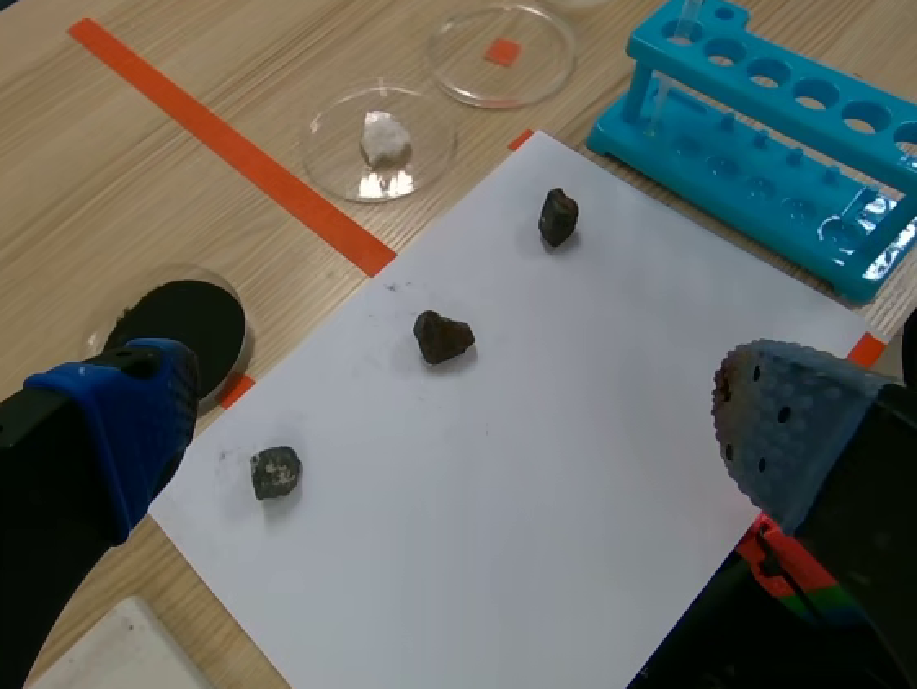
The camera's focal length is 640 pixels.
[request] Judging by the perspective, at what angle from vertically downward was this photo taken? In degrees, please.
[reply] 28
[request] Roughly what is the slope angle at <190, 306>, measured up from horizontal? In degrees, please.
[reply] 2
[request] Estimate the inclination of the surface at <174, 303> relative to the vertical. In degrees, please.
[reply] 88
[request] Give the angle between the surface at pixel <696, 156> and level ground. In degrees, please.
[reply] 2
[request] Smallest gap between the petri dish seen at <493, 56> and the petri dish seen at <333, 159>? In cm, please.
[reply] 1.2
